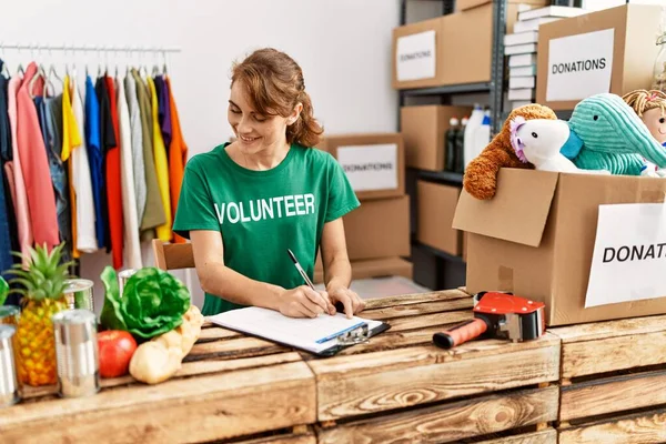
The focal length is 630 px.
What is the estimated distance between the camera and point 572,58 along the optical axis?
216 centimetres

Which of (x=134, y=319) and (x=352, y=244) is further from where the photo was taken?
(x=352, y=244)

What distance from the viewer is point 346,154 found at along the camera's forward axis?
3268 millimetres

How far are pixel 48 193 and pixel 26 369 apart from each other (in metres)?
1.92

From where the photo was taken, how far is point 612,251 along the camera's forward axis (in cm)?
124

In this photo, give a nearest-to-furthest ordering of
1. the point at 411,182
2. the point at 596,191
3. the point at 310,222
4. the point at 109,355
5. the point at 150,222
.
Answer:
the point at 109,355 < the point at 596,191 < the point at 310,222 < the point at 150,222 < the point at 411,182

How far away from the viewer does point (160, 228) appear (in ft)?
9.86

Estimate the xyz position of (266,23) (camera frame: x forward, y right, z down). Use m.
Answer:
(3.46, -0.36, -1.08)

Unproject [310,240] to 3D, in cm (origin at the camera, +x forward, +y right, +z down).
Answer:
(179, -6, 5)

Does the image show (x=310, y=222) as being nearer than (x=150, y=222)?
Yes

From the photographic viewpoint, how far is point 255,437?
101 cm

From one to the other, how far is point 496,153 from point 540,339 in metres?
0.39

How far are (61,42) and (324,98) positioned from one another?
4.62 feet

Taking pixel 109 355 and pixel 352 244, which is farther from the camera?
pixel 352 244

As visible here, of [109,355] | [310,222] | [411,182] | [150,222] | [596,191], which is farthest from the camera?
[411,182]

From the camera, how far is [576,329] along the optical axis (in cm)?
122

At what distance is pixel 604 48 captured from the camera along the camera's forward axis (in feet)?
6.54

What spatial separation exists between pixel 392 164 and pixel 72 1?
69.8 inches

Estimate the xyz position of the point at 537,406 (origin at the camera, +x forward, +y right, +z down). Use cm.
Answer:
(116, 38, 34)

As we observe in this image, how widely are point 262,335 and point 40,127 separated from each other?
79.7 inches

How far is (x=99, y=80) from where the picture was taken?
2.86 m

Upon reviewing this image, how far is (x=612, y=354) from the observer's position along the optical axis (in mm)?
1204

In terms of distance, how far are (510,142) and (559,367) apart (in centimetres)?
46
